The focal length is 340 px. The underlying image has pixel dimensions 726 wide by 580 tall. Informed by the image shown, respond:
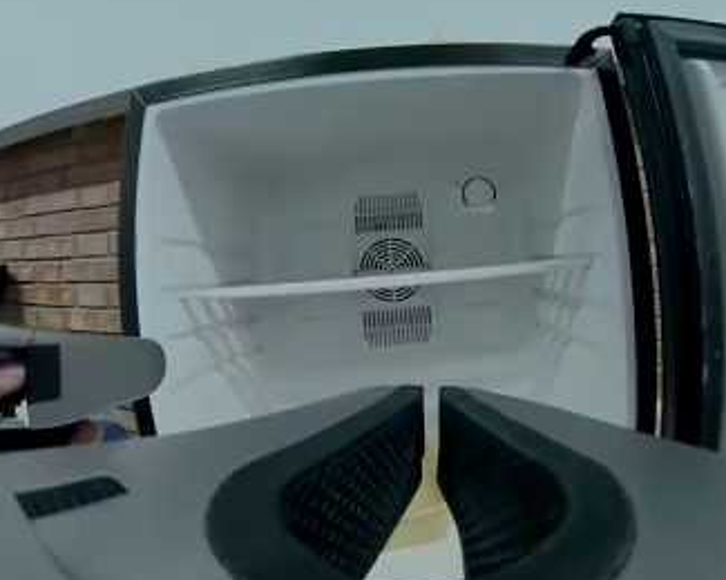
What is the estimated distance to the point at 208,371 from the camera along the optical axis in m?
0.34

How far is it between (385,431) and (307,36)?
0.66m

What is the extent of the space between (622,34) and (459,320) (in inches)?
14.43

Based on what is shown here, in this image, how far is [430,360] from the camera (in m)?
0.45

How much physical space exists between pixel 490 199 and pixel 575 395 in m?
0.26

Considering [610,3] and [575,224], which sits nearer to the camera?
[575,224]

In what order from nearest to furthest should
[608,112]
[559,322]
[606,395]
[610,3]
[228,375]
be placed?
1. [608,112]
2. [606,395]
3. [559,322]
4. [228,375]
5. [610,3]

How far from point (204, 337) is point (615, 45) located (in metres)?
0.44

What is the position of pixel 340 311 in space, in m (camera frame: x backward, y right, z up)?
(-0.461, -0.030, -0.029)

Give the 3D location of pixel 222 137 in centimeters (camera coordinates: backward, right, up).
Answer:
(-29.3, -13.7, 13.8)

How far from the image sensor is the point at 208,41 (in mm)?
537

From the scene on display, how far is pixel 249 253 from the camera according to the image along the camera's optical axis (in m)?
0.43

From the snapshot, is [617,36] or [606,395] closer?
[617,36]

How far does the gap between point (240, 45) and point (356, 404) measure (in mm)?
691

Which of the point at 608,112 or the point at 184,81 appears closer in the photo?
the point at 608,112

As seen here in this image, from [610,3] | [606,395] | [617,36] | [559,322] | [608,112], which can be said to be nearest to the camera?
[617,36]

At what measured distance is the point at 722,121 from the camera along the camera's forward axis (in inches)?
5.00

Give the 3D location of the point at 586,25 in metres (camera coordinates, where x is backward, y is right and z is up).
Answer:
(-0.448, 0.434, 0.524)

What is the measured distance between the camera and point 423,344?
1.477 ft

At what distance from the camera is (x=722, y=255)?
0.459 feet

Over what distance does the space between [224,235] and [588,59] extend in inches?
15.73

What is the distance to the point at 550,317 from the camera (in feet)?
1.13

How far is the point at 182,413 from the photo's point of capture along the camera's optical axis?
11.57 inches
